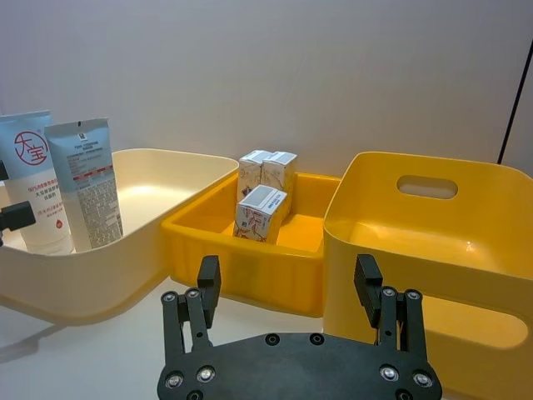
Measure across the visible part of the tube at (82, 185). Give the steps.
Real size ≈ 5.5 cm
Edges: (60, 189), (114, 180)
Size in pixels = √((114 - 60)² + (189 - 180)²) = 55 px
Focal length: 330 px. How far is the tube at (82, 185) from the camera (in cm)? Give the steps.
Depth = focal length · real size / size in pixels = 330 · 5.5 / 55 = 33.0 cm
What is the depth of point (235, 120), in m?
0.545
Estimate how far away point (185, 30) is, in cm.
51.9
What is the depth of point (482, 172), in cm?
43.9
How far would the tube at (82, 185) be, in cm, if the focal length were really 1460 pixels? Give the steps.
Depth = focal length · real size / size in pixels = 1460 · 5.5 / 55 = 146.0 cm
